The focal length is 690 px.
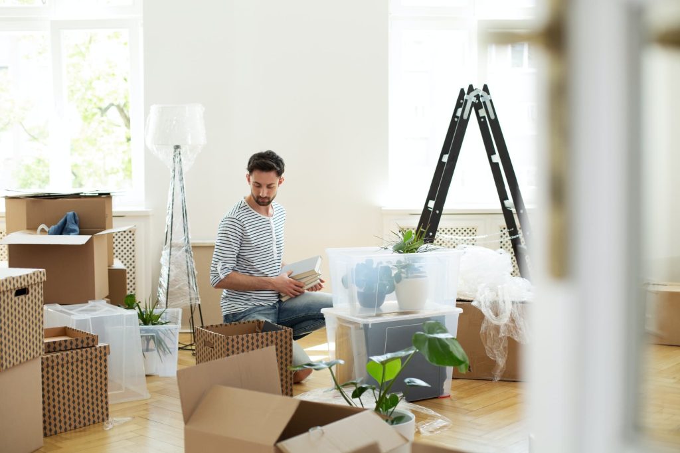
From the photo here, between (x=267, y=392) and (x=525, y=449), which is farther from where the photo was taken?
(x=525, y=449)

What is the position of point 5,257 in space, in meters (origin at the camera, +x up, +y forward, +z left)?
(-0.19, 4.32, 2.10)

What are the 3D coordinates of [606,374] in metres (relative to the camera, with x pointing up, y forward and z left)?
(-0.12, 0.54, -0.21)

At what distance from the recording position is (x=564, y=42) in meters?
0.54

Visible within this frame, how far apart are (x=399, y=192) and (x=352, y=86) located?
0.77m

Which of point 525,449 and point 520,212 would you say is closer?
point 525,449

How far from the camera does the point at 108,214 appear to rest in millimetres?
3326

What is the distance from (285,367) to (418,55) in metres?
2.68

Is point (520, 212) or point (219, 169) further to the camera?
point (219, 169)

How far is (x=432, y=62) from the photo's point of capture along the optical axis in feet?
15.0

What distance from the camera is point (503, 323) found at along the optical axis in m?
2.89

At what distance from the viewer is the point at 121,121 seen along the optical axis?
4.52m

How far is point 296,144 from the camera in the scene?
434cm

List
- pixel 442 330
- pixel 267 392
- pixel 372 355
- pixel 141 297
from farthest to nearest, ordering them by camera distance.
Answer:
pixel 141 297 > pixel 372 355 > pixel 442 330 > pixel 267 392

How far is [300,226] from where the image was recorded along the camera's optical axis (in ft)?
14.3

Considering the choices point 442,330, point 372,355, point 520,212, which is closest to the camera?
point 442,330

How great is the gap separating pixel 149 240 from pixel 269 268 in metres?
1.42

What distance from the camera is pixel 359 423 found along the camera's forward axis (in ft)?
4.56

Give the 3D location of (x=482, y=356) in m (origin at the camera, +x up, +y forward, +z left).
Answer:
(-0.57, 3.02, -0.62)

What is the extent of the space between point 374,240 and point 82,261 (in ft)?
6.12

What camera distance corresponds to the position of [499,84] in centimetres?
455

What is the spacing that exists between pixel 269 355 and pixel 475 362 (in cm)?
153

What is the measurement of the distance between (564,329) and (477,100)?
317 centimetres
